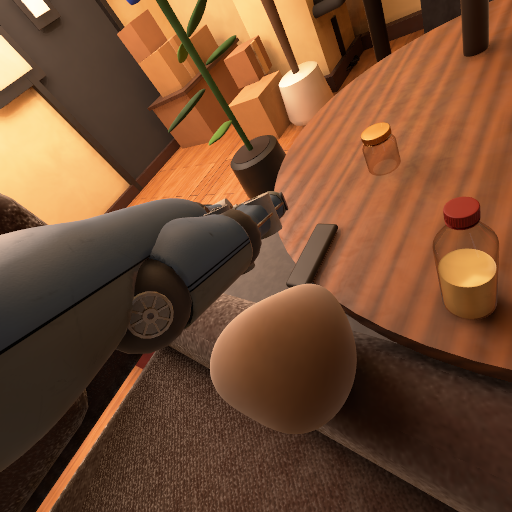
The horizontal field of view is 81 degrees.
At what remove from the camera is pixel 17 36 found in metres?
2.89

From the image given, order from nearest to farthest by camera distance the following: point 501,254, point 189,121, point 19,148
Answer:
point 501,254
point 19,148
point 189,121

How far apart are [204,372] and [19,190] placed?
3.36 metres

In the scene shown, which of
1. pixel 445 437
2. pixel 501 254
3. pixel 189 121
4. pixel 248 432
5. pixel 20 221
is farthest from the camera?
pixel 189 121

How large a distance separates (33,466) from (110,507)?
226 millimetres

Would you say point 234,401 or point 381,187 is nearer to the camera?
point 234,401

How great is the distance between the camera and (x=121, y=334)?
98 millimetres

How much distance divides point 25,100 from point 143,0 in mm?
2012

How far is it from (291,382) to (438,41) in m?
1.07

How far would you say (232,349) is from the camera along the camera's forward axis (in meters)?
0.38

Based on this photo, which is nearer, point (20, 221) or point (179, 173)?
point (20, 221)

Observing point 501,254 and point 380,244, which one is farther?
point 380,244

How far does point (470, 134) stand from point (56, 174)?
12.427ft

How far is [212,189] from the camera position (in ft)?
9.35

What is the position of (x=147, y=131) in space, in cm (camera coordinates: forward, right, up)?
(393.3, -143.0, 164.1)

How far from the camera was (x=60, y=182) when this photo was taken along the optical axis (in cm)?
329.7

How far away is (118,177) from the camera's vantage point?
3744 millimetres

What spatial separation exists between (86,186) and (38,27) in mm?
1557

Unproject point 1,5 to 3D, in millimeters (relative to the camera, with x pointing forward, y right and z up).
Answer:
(2789, -2378, 2341)

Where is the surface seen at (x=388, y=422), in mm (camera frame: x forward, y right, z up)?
(390, 173, -218)

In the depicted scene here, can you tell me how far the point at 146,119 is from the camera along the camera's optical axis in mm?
3907

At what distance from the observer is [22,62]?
2886mm

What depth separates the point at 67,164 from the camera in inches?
131.00
